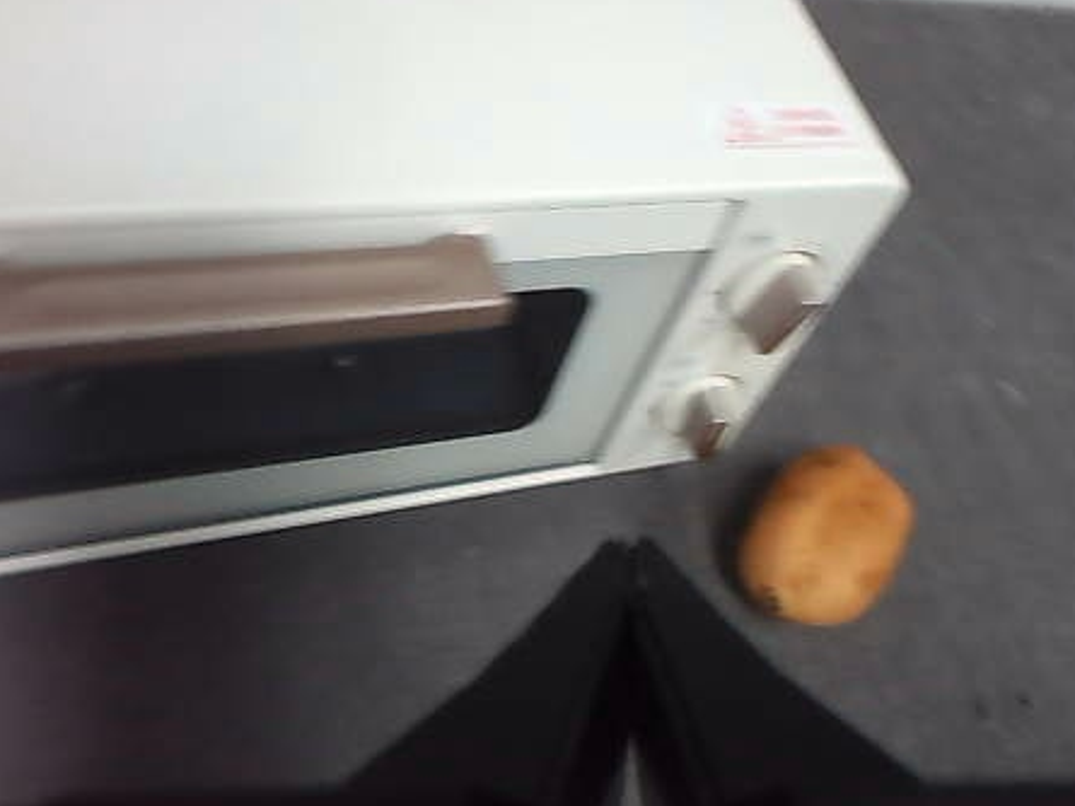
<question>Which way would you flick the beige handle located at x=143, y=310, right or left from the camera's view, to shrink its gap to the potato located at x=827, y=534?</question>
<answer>Right</answer>
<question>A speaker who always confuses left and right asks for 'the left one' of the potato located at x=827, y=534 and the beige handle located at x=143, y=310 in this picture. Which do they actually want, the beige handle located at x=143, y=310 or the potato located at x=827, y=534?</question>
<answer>The potato</answer>
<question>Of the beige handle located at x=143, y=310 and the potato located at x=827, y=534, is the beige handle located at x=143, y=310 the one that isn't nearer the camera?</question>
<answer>No</answer>
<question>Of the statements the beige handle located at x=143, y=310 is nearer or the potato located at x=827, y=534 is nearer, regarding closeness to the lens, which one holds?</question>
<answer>The beige handle is nearer</answer>
